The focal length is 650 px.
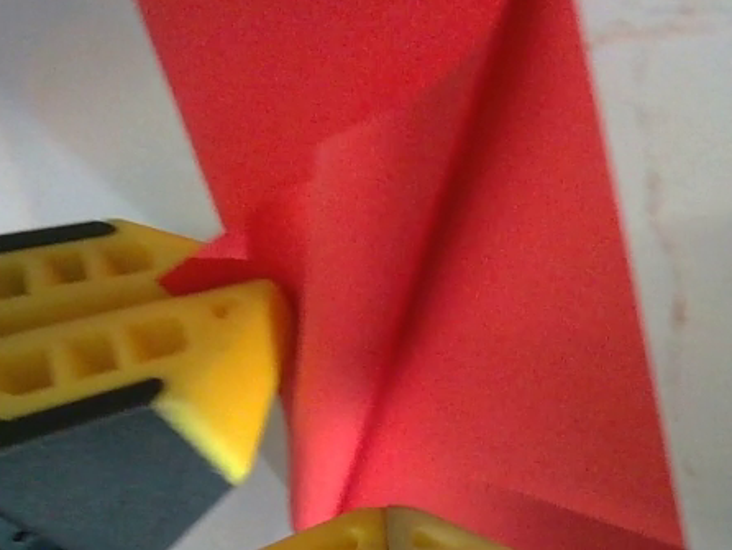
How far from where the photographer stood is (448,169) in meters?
0.099

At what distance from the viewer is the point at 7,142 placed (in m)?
0.258

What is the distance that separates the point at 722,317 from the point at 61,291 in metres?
0.116

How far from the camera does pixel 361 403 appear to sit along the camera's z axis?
0.131 meters

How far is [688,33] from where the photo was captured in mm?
71

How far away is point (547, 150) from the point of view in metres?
0.087

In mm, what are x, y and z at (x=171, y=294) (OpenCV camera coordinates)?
(-41, 4, 136)

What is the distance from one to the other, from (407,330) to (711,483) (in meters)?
0.055

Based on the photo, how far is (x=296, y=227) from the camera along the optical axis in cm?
13.3

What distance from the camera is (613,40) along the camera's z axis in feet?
0.252

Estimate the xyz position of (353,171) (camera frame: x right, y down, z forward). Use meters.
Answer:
(-0.002, -0.017, 0.110)

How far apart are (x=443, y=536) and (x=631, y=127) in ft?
0.182

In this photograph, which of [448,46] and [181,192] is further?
[181,192]

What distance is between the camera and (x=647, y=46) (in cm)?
7.4

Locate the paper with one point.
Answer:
[447,293]

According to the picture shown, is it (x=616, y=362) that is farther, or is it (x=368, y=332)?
(x=368, y=332)

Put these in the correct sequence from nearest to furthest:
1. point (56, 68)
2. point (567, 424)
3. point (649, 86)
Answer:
point (649, 86)
point (567, 424)
point (56, 68)

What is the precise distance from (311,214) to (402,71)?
1.34 inches
